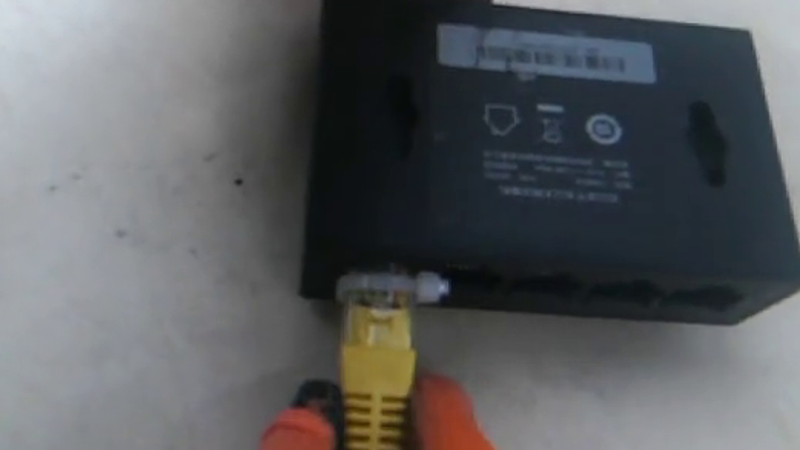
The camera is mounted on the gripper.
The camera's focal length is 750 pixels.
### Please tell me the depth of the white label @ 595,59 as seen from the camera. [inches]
5.2 in

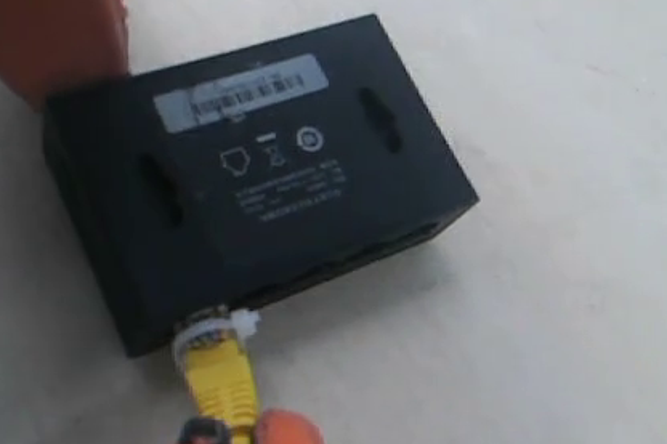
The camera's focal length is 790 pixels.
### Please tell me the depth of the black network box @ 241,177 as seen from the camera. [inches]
6.4 in

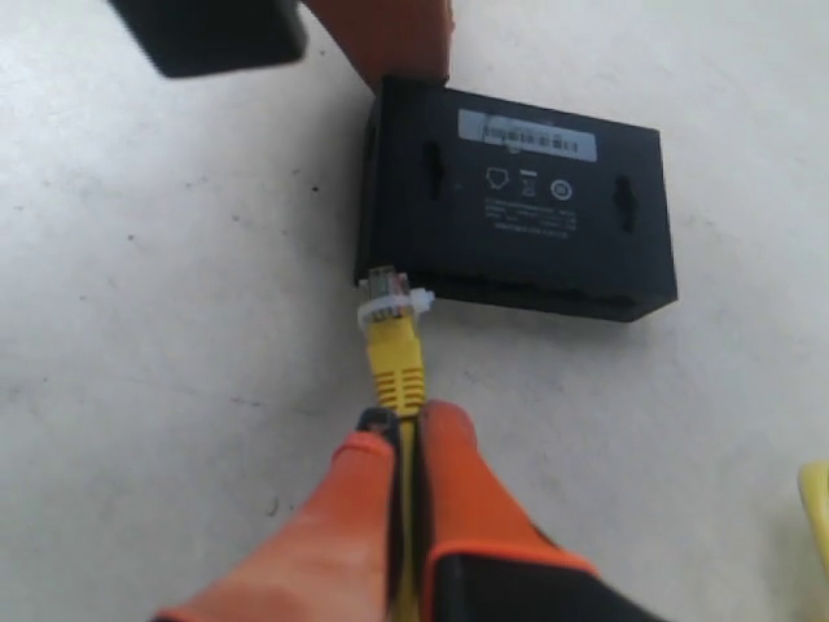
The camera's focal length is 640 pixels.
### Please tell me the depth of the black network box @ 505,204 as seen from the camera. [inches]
6.4 in

